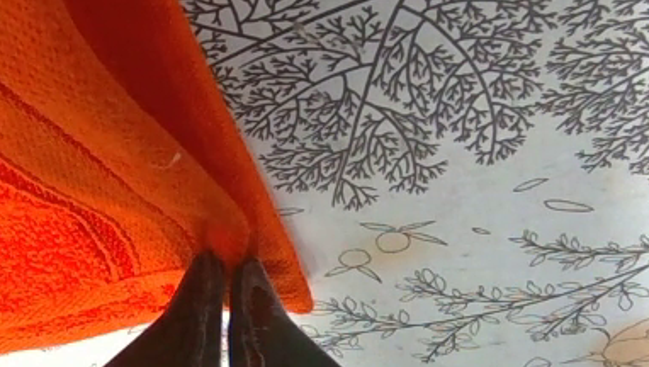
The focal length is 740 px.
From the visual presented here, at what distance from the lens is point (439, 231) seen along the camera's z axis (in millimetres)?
148

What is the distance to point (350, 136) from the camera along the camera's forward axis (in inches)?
5.14

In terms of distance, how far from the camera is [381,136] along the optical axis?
0.429 ft

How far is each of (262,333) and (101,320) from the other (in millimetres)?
81

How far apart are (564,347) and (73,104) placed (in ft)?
0.40

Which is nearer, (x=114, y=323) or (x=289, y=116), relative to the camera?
(x=289, y=116)

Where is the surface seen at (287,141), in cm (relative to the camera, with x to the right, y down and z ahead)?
(-0.7, -0.7, 13.1)

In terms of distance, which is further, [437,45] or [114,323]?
[114,323]

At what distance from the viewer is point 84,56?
11.5 centimetres

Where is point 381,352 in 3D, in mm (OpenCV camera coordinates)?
(13, 40, 179)

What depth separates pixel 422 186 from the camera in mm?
139

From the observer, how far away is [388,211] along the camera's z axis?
14.4 centimetres

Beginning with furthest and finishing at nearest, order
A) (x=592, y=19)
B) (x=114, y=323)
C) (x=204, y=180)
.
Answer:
(x=114, y=323)
(x=204, y=180)
(x=592, y=19)

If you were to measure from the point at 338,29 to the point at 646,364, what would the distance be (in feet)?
0.39

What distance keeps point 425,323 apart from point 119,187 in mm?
77

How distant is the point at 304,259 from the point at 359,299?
1.8 cm

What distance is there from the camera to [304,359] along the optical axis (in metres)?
0.09

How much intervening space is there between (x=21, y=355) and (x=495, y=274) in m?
0.12

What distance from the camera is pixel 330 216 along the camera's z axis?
0.475 ft

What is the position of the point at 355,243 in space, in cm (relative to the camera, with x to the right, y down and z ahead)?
(0.6, 1.2, 15.1)

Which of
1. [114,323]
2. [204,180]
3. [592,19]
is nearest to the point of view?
[592,19]

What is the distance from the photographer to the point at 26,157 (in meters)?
0.13

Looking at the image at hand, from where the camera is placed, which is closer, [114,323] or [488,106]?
[488,106]
